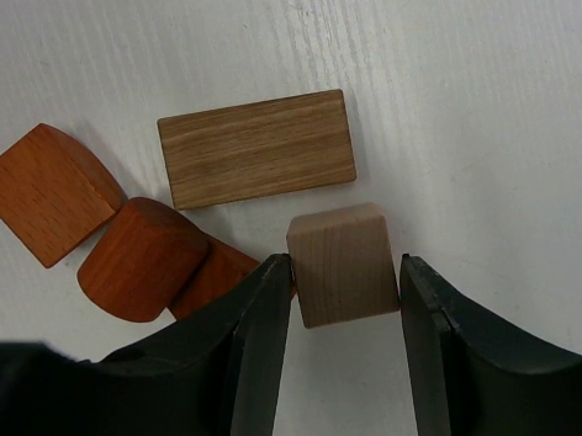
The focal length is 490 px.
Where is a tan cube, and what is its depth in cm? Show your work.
Position in the image: (340, 249)
Endpoints: (295, 273), (391, 255)
Apparent size = √((391 - 295)² + (273 - 255)²) = 98 px
Actual size ≈ 2.9 cm
Depth = focal length · actual size / apparent size = 490 · 2.9 / 98 = 14.5 cm
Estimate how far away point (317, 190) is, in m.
0.170
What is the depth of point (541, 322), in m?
0.180
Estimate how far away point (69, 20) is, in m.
0.159
